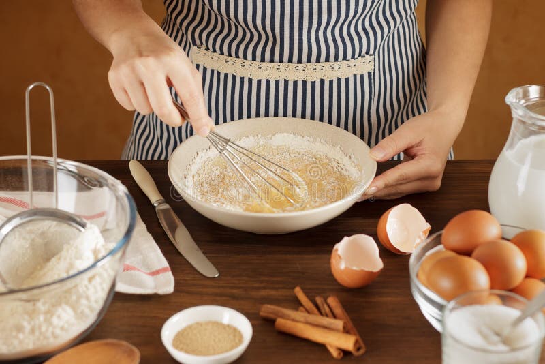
The z-distance from the camera to the cinnamon stick at x=301, y=317 is 91cm.
The z-distance from the camera to the butter knife is 106cm.
The z-distance from the camera to the brown egg at x=457, y=277 is 85cm.
The z-distance from the camera to the metal whisk is 116cm.
The z-distance from the camera to the cracked eggshell at x=355, y=261 is 98cm.
The z-distance from the camera to the spot at pixel x=383, y=200 is 111cm.
Measured from the camera, the spot at pixel x=126, y=65 is 103cm away.
Of the spot at pixel x=3, y=187 and the spot at pixel x=306, y=33, the one sitting further away is the spot at pixel x=306, y=33.
